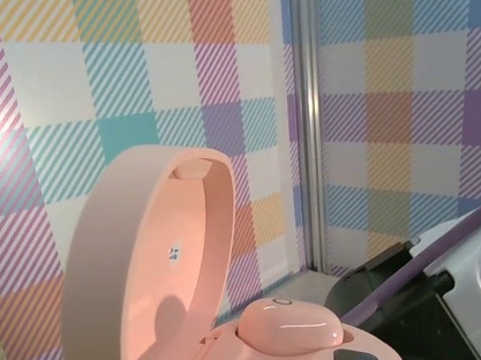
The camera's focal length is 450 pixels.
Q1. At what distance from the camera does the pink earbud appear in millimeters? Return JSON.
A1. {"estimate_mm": 84}

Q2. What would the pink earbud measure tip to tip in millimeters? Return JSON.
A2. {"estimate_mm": 20}

